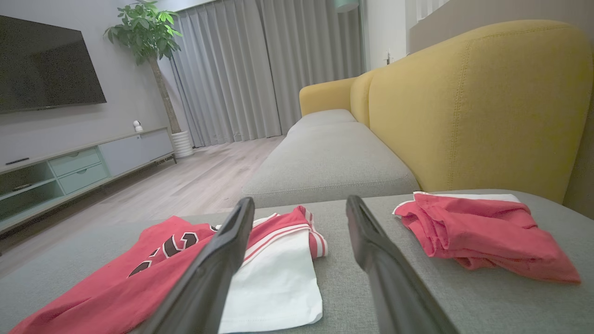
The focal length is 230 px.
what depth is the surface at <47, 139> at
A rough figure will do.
2.0 metres
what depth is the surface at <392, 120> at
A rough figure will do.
1.0 metres
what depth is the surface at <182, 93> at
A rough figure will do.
3.9 metres
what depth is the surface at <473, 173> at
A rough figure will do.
0.5 metres
